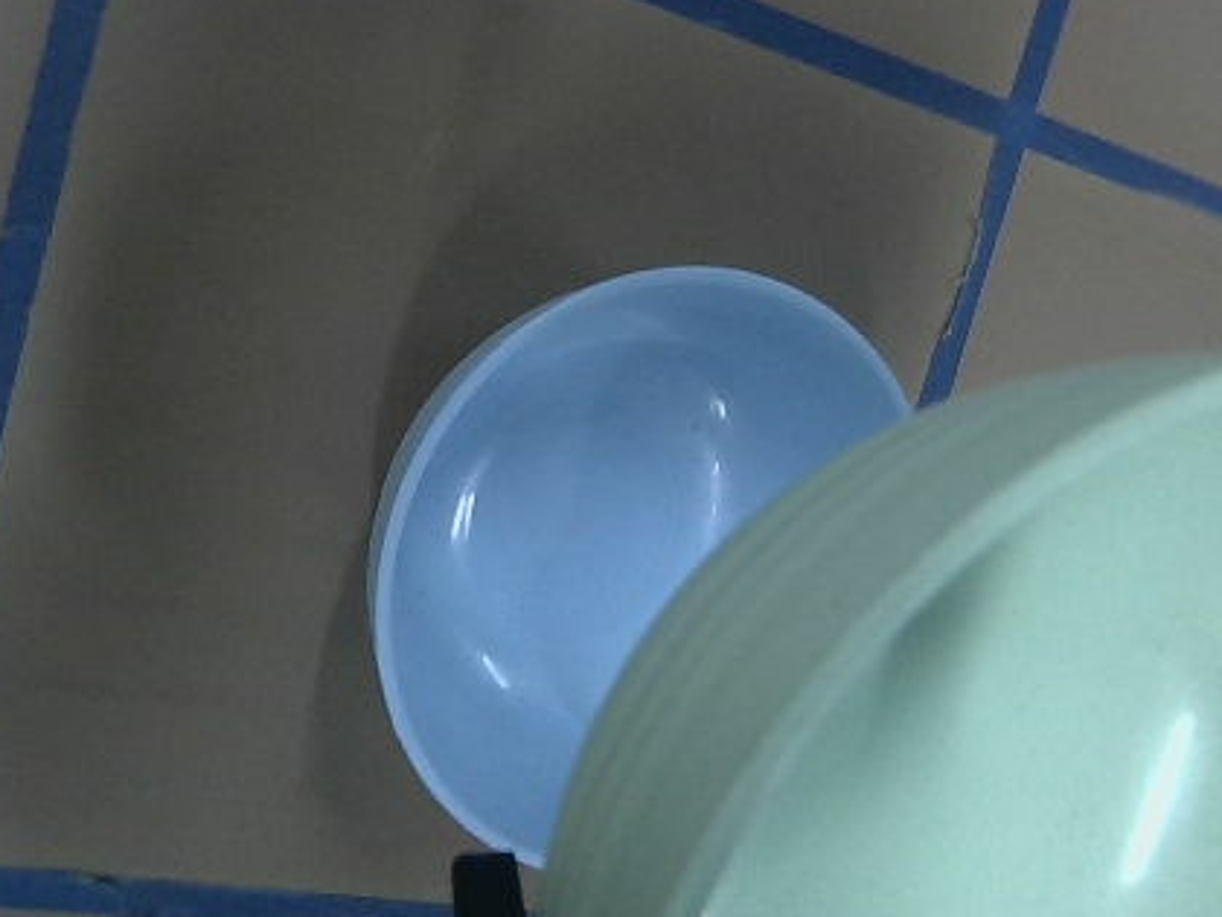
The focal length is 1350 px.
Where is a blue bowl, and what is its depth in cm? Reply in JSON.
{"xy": [592, 569], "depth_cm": 33.4}
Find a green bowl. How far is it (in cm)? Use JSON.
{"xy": [1013, 772], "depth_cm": 16.6}
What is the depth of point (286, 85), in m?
0.297
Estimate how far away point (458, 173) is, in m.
0.313
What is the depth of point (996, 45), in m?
0.356
